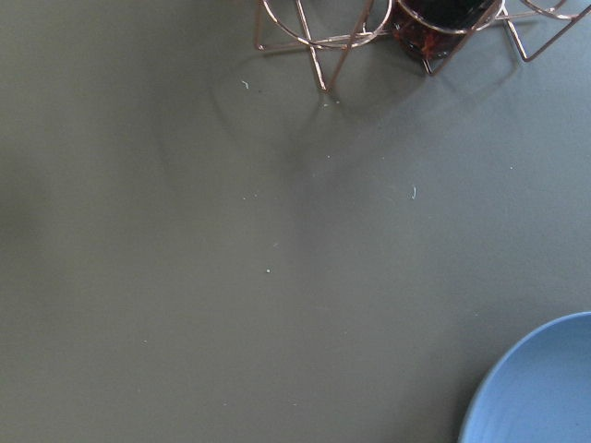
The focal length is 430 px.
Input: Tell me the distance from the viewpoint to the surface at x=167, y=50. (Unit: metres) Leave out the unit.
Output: 0.306
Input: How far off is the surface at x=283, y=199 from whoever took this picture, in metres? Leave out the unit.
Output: 0.294
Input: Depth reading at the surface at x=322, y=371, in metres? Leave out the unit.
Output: 0.273
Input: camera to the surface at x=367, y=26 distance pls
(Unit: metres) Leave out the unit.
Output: 0.335
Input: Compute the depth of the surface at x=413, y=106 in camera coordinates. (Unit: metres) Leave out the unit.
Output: 0.329
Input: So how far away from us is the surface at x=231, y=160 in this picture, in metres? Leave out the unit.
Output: 0.295
